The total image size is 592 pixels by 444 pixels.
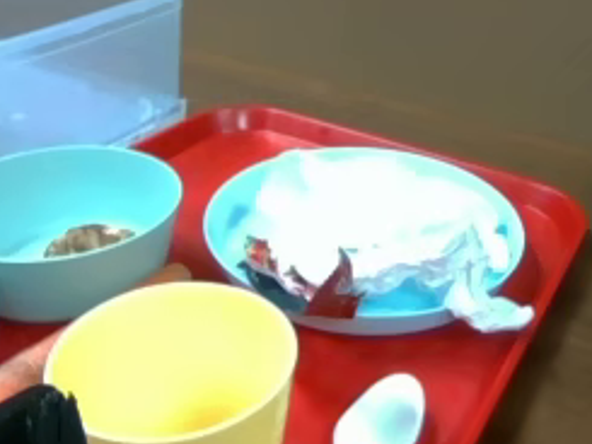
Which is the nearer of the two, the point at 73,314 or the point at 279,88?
the point at 73,314

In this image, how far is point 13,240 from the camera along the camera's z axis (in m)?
0.46

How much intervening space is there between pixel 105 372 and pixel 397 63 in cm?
45.1

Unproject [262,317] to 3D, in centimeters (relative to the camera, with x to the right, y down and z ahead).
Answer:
(-1.1, 3.3, 29.0)

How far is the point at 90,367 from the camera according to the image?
0.28 meters

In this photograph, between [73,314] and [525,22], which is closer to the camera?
[73,314]

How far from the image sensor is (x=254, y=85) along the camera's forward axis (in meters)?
0.70

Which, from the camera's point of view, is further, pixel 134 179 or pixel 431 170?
pixel 431 170

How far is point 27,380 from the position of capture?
33.0 cm

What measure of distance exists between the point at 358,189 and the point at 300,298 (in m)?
0.08

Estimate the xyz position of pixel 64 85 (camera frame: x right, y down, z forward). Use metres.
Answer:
(-0.143, -0.088, 0.524)

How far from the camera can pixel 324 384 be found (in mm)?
374

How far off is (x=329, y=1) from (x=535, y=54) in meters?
0.19

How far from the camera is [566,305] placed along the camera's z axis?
430 millimetres

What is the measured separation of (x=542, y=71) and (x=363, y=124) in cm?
15.1

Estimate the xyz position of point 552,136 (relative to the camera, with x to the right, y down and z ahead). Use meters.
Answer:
(0.211, -0.070, 0.621)

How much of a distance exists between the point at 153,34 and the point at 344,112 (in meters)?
0.17

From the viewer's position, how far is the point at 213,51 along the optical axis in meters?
0.77

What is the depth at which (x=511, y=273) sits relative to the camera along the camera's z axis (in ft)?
1.38

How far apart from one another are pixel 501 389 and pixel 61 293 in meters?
0.21

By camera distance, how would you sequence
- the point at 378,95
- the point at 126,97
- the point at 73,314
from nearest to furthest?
the point at 73,314 → the point at 126,97 → the point at 378,95

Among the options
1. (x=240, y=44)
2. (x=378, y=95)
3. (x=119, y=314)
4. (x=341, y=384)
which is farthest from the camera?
(x=240, y=44)

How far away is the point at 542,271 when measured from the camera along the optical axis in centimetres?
44.8
